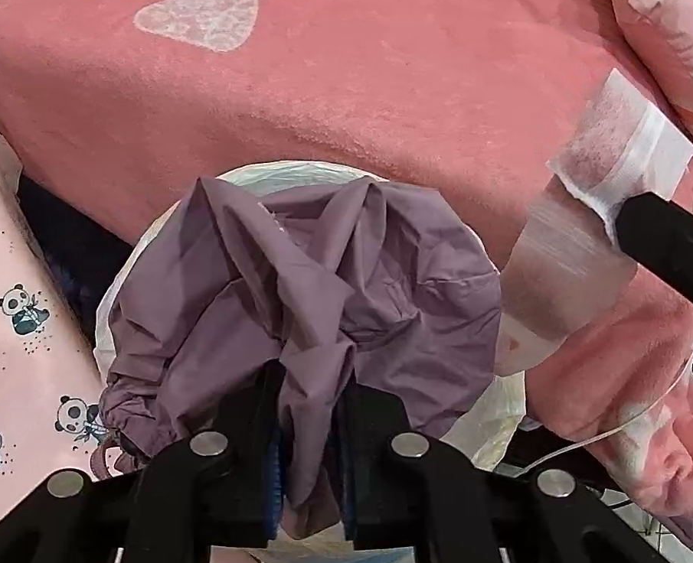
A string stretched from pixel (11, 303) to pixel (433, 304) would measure 24.8 cm.
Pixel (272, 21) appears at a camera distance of 36.0 cm.
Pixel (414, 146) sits 31.9 cm from the camera.
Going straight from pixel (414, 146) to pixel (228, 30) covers 18.3 cm.
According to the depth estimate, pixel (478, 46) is 41.0 cm from the camera.
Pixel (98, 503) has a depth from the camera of 6.6 cm.
